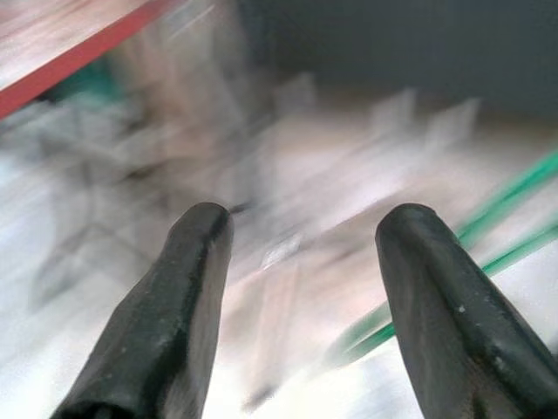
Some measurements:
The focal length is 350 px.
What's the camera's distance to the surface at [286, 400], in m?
0.737 m

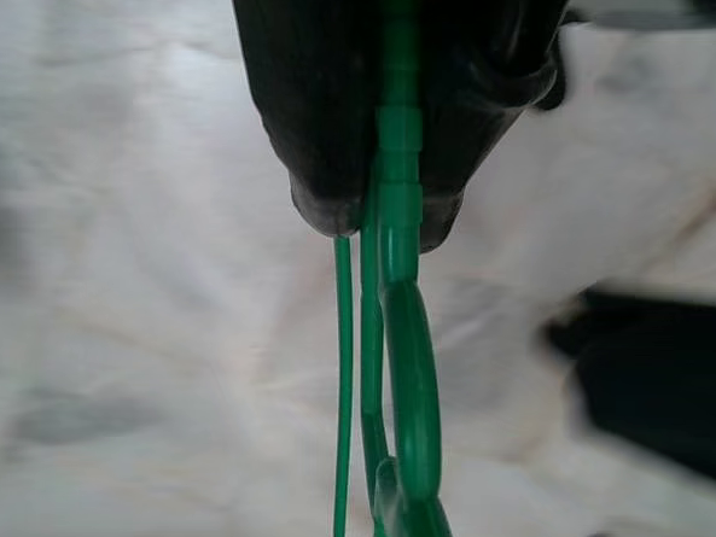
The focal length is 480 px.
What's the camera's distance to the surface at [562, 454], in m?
0.704 m

